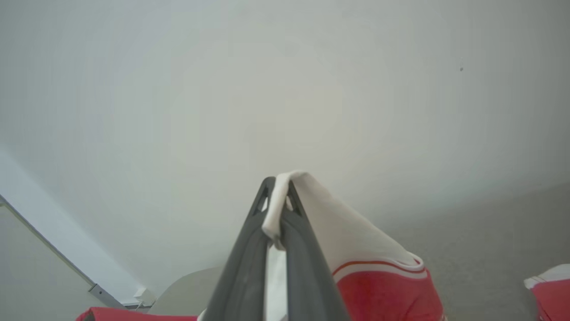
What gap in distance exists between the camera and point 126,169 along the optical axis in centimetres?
73.3

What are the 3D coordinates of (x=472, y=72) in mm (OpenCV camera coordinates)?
(361, -203, 407)

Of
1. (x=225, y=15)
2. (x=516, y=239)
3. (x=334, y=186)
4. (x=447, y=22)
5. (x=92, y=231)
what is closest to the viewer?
(x=516, y=239)

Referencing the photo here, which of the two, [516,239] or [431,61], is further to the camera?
[431,61]

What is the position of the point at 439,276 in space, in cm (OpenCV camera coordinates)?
(21.5, 13.8, 29.8)

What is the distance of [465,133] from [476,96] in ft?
0.25

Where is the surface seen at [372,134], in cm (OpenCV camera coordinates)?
(20.2, -9.8, 50.4)

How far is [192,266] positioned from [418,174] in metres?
0.87

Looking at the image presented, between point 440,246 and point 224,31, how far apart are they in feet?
1.94

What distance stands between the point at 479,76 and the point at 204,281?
0.81 m

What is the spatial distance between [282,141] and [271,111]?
81 millimetres

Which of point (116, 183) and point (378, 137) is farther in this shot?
point (116, 183)

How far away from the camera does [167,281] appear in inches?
38.69

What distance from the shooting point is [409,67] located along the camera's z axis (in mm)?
429

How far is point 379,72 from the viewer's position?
44.7 cm

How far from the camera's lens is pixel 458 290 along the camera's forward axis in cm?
26.9

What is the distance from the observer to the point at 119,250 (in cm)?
95.9

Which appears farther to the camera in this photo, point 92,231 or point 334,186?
point 92,231

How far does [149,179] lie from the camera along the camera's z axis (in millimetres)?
728

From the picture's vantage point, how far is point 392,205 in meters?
0.57

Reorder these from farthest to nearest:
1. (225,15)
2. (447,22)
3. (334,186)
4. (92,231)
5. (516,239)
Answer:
(92,231) → (334,186) → (225,15) → (447,22) → (516,239)

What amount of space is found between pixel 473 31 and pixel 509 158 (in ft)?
0.91

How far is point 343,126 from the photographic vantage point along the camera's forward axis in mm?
512
